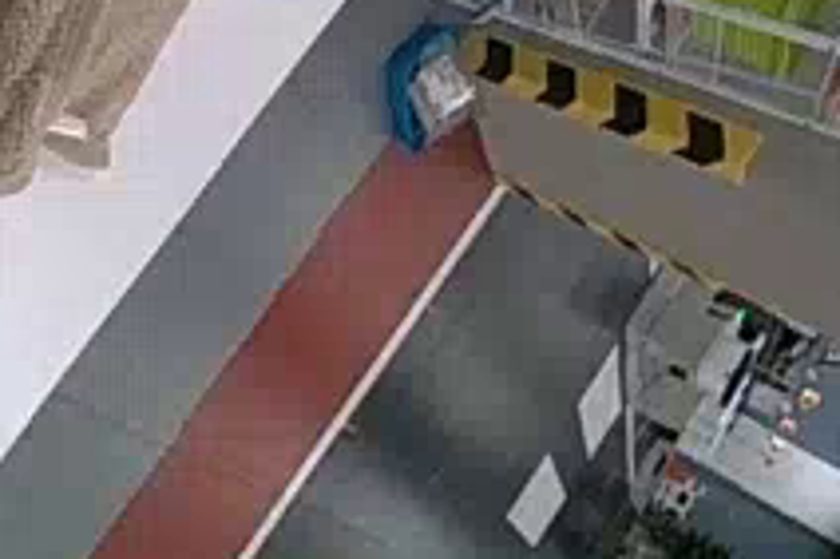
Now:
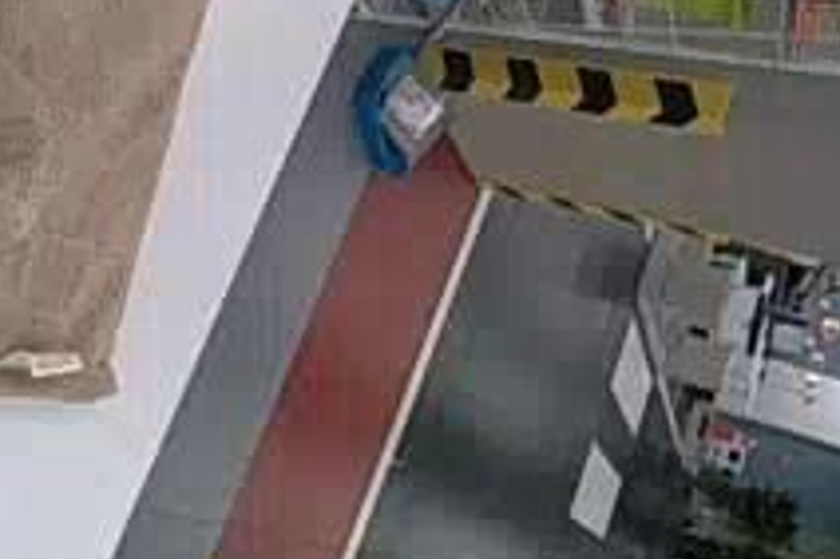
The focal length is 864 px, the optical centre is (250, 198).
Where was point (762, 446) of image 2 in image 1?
[712, 495]
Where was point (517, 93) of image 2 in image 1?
[550, 96]
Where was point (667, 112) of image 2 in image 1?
[693, 148]
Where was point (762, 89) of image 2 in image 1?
[792, 146]
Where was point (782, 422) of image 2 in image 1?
[737, 477]
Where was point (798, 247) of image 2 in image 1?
[797, 315]
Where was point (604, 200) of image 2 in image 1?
[614, 222]
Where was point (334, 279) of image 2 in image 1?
[328, 238]
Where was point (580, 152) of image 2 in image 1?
[600, 169]
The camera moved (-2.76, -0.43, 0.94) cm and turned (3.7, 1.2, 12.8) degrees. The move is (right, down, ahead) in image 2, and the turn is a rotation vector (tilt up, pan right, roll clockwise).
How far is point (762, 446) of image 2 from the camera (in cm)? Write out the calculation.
Same point in image 1: (712, 495)
Lens distortion: small
Corrected for the turn = (712, 495) rotated by (-3.7, -1.2, -12.8) degrees = (759, 444)
Parallax in x = 759 - 762 = -3 px, too small to triangulate
Depth ≈ 1167.5 cm
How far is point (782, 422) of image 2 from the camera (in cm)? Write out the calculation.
Same point in image 1: (737, 477)
Lens distortion: small
Corrected for the turn = (737, 477) rotated by (-3.7, -1.2, -12.8) degrees = (778, 421)
Parallax in x = 778 - 782 = -4 px, too small to triangulate
Depth ≈ 1154.4 cm
